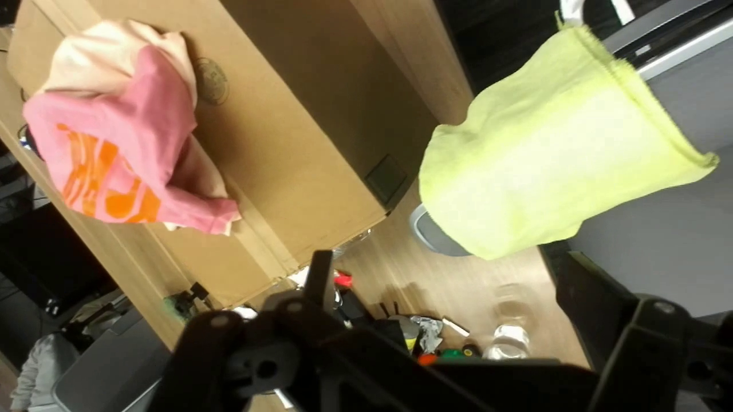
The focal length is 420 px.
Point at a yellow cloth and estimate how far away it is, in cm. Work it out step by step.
Position in the image: (550, 160)
Opposite edges: (467, 251), (644, 82)
Apparent span = sqrt((644 - 467)^2 + (251 - 82)^2) = 245 px
Real span ≈ 15.5 cm
Depth = focal length * real span / apparent span = 420 * 15.5 / 245 = 26.6 cm
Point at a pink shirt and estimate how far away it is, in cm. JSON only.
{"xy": [144, 114], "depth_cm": 39.7}
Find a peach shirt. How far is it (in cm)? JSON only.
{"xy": [109, 52], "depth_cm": 44.8}
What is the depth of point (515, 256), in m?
0.719
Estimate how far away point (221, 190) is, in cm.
50.7
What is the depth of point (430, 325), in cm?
85.0
